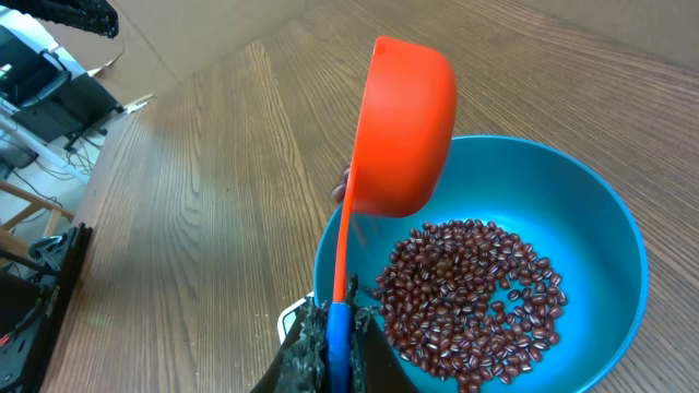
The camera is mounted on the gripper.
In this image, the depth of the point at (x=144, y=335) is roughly three hundred eighty-one millimetres.
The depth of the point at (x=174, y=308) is three hundred eighty-nine millimetres.
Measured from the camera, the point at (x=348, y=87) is five hundred thirty-seven millimetres away.
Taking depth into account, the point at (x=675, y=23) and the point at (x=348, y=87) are three hundred sixty-six millimetres apart.
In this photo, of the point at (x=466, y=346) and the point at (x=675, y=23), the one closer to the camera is the point at (x=466, y=346).
